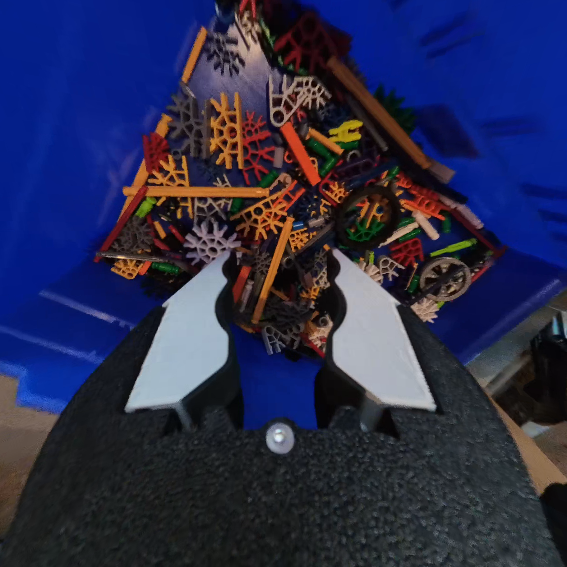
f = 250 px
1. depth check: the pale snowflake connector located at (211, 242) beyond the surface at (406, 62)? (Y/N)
Y.
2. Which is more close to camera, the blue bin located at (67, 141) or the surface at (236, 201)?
The blue bin located at (67, 141).
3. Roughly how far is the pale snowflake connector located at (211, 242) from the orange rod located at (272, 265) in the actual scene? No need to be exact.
2 in.
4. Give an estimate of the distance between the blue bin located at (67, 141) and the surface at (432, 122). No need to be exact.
7 in.
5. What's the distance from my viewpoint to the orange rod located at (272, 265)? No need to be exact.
7 in.
